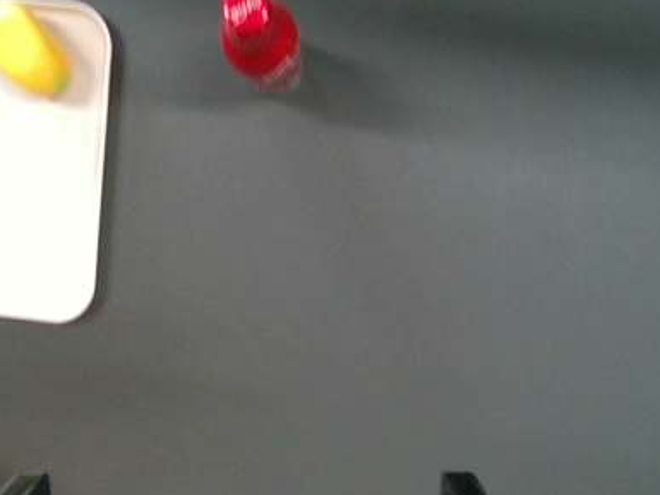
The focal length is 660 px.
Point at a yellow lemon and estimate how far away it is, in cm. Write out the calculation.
Pixel: (19, 43)
Edge pixels: (1, 69), (46, 30)
Size in the image = √((46 - 1)² + (69 - 30)²) = 60 px
Physical size ≈ 4.7 cm
Depth = focal length · physical size / size in the image = 660 · 4.7 / 60 = 51.7 cm
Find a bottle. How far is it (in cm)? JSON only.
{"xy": [259, 35], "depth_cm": 38.4}
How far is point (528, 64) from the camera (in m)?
0.538
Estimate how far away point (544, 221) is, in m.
0.552
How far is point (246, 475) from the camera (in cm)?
58.9
